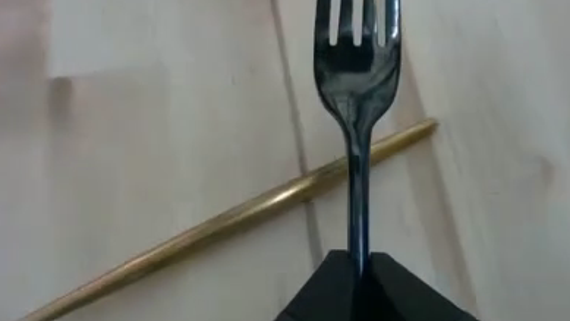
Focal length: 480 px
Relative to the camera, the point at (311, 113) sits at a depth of 7 inches.
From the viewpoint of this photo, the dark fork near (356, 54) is 5 inches away.
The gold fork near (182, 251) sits 6 inches from the camera.
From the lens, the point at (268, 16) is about 7 inches away.
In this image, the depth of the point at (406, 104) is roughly 6 inches.
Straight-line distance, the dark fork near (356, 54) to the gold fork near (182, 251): 3 inches.
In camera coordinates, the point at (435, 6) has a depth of 7 inches.
